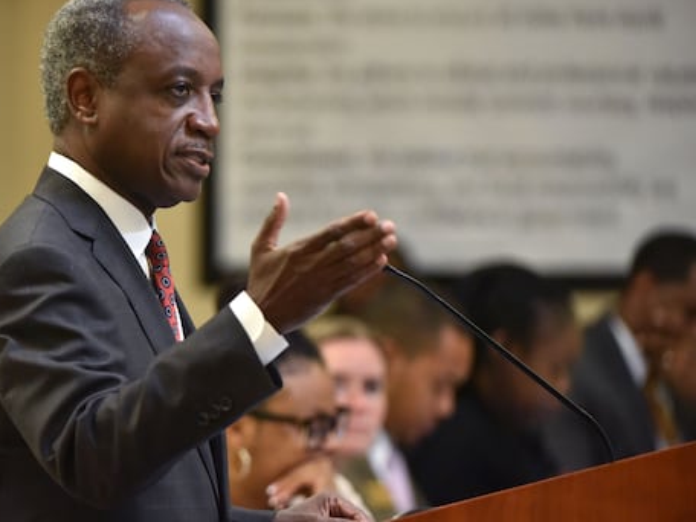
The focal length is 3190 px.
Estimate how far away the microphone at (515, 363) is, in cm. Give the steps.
Opposite edges: (393, 265), (617, 457)
Physical size across the view ≈ 38.7 cm
Size in pixels = √((617 - 393)² + (457 - 265)²) = 295 px
Distance from the camera = focal length × physical size / size in pixels = 3190 × 38.7 / 295 = 418.5 cm
